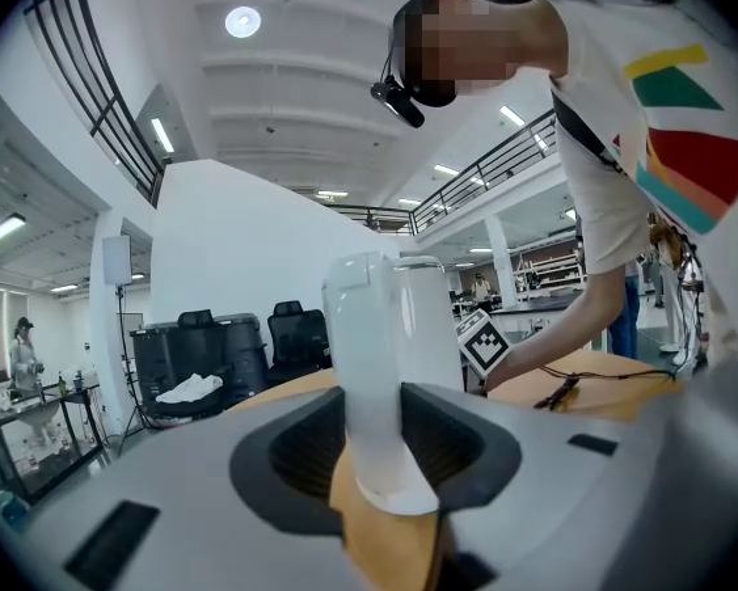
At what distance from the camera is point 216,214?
2413 millimetres

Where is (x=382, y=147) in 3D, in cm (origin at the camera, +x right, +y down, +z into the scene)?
(43.9, -508.7, 580.6)

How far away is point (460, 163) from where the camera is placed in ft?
19.687

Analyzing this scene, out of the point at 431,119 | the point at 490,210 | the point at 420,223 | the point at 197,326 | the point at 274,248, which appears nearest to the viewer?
the point at 197,326

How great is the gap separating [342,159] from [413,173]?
2.524 meters

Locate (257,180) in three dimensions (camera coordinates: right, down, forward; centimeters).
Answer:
(-182.8, -187.1, 270.5)

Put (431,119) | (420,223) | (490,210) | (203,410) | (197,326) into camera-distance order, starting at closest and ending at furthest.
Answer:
(203,410) < (197,326) < (490,210) < (431,119) < (420,223)

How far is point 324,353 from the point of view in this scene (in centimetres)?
237.2

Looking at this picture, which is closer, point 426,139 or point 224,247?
point 224,247

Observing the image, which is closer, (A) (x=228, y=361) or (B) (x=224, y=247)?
(A) (x=228, y=361)

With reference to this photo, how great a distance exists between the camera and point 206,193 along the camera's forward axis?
234.0cm

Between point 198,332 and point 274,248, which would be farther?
point 274,248

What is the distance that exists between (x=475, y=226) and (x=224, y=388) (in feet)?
17.357

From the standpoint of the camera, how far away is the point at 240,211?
8.437ft

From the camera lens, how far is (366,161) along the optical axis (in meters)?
6.486

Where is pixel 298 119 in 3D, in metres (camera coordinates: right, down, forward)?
(-1.957, -4.784, 4.136)

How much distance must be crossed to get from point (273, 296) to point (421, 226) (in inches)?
208.02

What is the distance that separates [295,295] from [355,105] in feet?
17.666

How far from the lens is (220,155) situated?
14.632ft

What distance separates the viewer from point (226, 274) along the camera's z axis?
95.91 inches

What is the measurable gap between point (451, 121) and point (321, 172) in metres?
4.762

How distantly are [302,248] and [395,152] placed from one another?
5657 mm

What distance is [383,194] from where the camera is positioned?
24.865 ft
